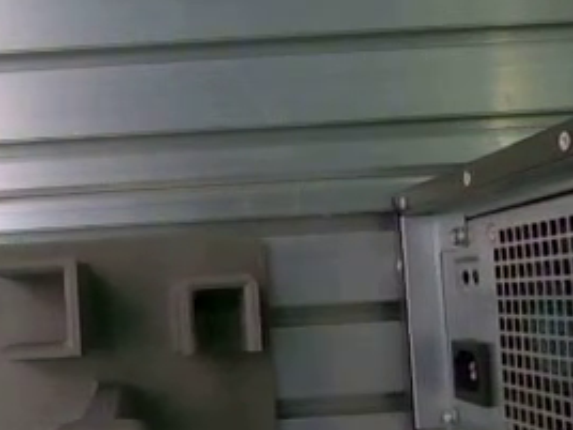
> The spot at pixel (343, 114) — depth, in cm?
38.8 cm.
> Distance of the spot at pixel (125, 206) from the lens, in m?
0.368 m.
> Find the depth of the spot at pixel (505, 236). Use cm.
31.1 cm.
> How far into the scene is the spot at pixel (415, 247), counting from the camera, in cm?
37.6 cm.
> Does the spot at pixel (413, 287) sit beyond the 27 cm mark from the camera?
Yes.
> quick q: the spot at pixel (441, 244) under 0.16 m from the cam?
No.
